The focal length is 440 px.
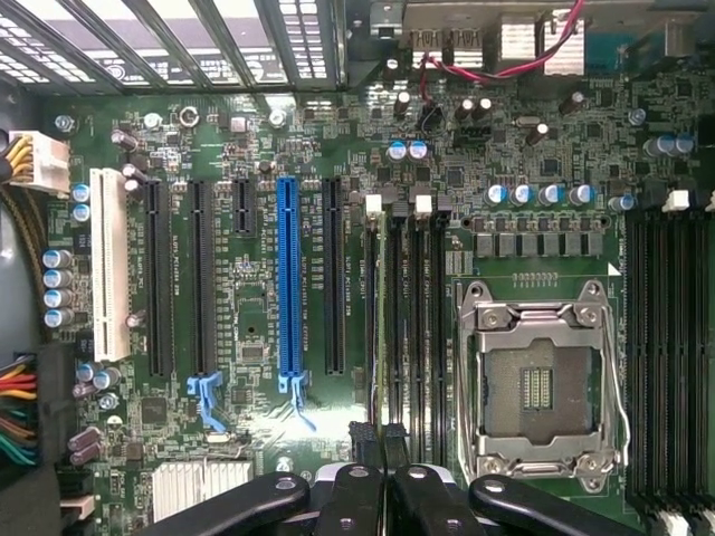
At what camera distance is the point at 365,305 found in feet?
0.68

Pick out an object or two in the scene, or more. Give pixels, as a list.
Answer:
- slim green ram (381, 317)

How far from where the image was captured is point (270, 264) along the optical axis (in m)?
0.21

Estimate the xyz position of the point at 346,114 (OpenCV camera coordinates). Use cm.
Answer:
(-0.5, -7.5, 20.7)

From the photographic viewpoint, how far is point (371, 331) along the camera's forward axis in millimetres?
208

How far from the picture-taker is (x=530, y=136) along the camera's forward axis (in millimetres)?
205

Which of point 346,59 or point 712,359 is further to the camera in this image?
point 712,359

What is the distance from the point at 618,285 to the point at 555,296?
0.103 ft

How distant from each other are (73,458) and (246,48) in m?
0.19

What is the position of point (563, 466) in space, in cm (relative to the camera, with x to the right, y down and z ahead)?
(9.8, 9.1, 20.6)

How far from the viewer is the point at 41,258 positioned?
0.20 m

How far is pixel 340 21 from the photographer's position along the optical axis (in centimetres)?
15.2

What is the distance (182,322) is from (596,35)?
228mm

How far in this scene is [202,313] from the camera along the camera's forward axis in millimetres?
204

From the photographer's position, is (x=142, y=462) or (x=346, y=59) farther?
(x=142, y=462)

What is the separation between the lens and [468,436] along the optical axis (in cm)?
20.8

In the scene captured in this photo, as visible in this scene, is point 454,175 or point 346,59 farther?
point 454,175

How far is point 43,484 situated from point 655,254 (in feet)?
0.94
